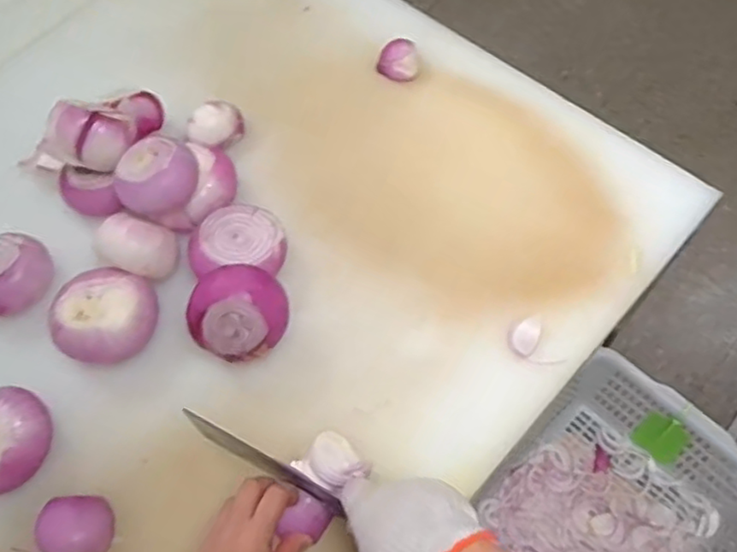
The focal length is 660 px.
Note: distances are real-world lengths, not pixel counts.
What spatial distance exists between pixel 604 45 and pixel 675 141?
1.151 feet

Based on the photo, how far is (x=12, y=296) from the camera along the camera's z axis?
69.1 cm

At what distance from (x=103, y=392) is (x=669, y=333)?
1.190 metres

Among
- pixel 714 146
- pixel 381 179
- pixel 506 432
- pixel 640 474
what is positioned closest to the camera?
pixel 506 432

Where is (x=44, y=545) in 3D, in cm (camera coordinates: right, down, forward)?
(-27.8, 23.1, 56.7)

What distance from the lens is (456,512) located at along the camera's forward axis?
0.474 meters

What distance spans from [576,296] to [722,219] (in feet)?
3.490

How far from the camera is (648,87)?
1.711 m

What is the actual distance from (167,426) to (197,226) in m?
0.204

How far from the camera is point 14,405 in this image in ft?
1.989

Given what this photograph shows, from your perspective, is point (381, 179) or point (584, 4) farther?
point (584, 4)

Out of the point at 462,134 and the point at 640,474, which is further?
the point at 640,474

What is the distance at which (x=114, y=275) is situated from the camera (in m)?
0.658

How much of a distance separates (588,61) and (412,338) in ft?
4.491

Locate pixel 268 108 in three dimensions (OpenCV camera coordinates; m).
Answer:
(-0.123, -0.205, 0.807)

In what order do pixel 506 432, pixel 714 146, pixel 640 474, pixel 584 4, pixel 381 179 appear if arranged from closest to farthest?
pixel 506 432 → pixel 381 179 → pixel 640 474 → pixel 714 146 → pixel 584 4

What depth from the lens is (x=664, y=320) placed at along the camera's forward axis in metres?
1.427

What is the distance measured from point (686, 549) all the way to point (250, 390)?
0.725 metres

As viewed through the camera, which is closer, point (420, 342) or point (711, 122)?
point (420, 342)

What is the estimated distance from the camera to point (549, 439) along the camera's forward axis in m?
1.056

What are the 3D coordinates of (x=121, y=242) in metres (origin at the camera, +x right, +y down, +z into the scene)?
(-0.241, -0.033, 0.645)

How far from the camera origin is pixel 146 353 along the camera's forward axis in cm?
65.5

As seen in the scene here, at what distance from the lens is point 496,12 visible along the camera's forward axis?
1.764 metres
